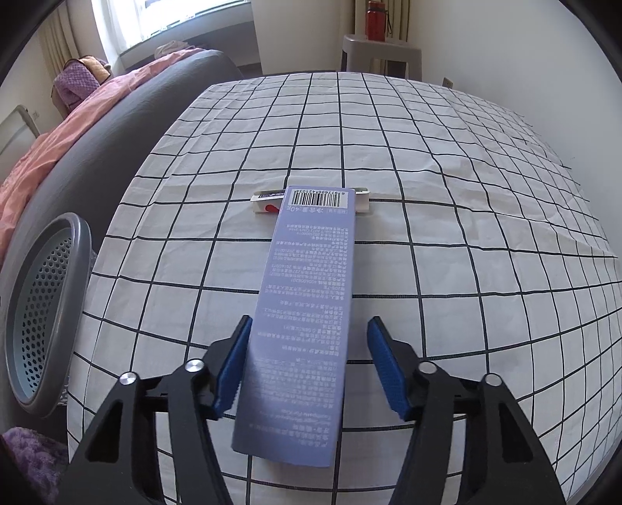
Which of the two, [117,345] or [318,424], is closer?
[318,424]

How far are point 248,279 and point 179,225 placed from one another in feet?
0.277

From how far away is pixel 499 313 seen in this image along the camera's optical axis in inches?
4.79

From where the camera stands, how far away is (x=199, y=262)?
156 mm

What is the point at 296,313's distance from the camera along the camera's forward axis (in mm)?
101

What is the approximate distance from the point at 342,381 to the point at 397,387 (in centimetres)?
2.3

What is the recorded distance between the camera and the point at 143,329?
0.131 meters

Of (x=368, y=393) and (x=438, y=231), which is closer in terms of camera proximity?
(x=368, y=393)

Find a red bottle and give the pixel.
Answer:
[377, 15]

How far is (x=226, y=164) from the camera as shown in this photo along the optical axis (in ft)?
0.685

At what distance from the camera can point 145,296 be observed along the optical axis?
0.472ft

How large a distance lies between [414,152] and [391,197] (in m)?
0.078

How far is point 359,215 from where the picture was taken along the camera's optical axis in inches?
6.56

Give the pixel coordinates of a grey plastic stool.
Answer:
[379,51]

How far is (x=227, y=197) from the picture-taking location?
0.607ft

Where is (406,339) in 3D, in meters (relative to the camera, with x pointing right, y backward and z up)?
(0.054, -0.122, -0.045)

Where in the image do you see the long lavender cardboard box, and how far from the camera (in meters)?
(306, 306), 0.102 meters

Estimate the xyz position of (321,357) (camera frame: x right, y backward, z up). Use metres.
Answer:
(0.004, -0.091, -0.039)

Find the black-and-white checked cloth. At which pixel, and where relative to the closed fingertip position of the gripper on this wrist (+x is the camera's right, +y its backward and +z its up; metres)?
(446, 163), offset (0.132, -0.064, 0.131)

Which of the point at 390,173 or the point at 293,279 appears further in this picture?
the point at 390,173

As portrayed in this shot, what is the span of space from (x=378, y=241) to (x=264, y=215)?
0.084m
